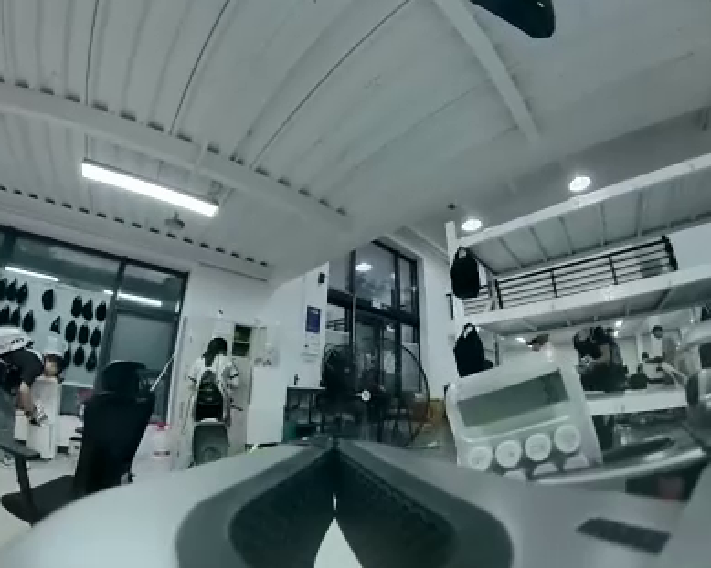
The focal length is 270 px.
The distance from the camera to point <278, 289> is 439 cm.
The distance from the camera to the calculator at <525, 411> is 16 cm.
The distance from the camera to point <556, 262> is 160 cm.
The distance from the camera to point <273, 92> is 161 cm.
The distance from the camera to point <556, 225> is 123 cm.
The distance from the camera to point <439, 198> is 230 cm.
